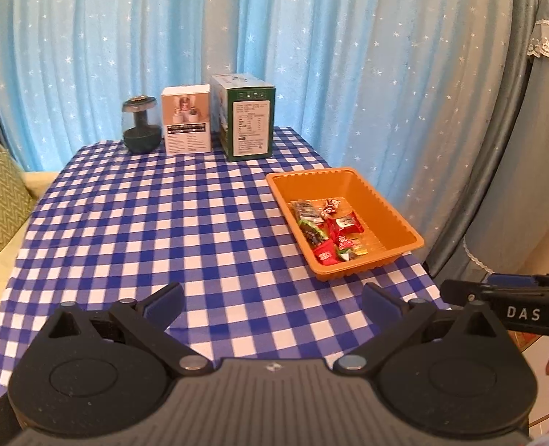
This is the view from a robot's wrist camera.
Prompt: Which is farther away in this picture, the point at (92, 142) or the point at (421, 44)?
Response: the point at (92, 142)

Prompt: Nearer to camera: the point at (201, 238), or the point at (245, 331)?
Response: the point at (245, 331)

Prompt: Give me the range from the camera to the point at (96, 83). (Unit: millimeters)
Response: 824 millimetres

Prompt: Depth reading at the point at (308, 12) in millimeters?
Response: 693 millimetres

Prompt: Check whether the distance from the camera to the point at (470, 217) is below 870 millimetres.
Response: no

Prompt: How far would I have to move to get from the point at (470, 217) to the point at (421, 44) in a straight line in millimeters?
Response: 858 millimetres

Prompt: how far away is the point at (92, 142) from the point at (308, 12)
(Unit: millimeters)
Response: 1049 millimetres

